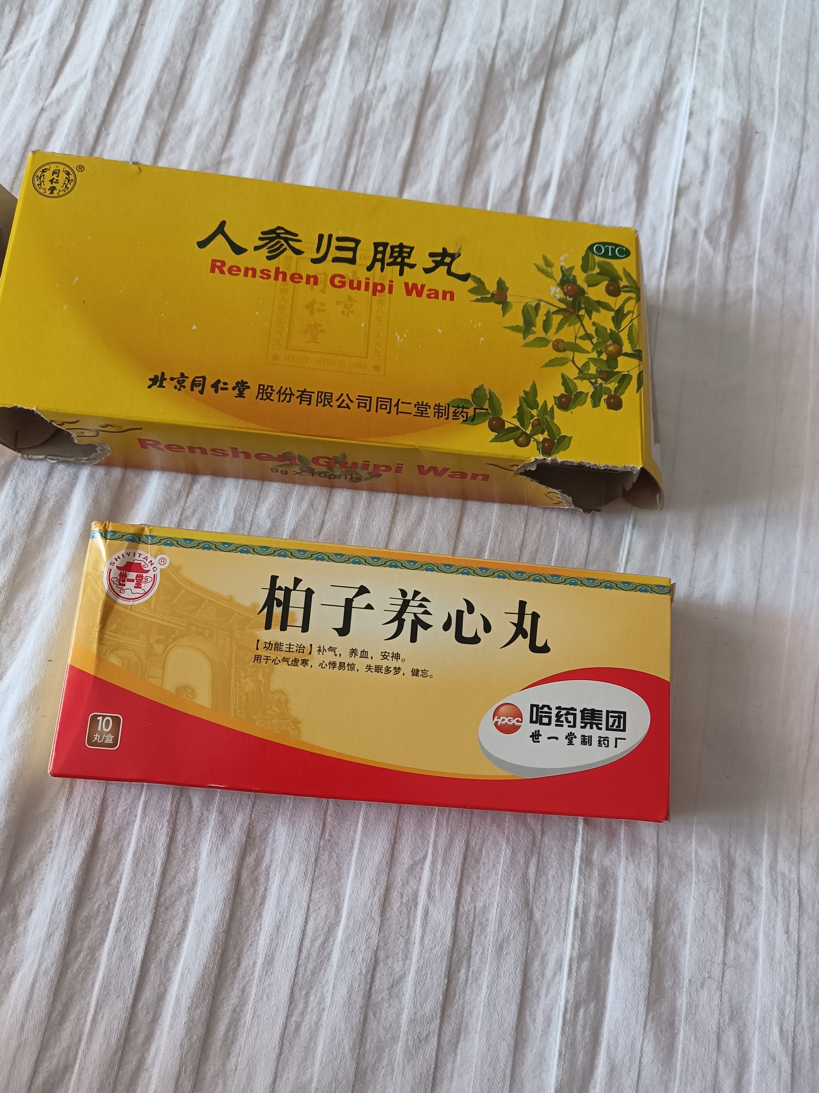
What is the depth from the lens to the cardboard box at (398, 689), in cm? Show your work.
Opposite edges: (70, 646), (669, 697)
Physical size across the view ≈ 16.5 cm
Apparent size = √((669 - 70)² + (697 - 646)²) = 601 px
Focal length ≈ 850 px
Distance from the camera = focal length · physical size / apparent size = 850 · 16.5 / 601 = 23.3 cm
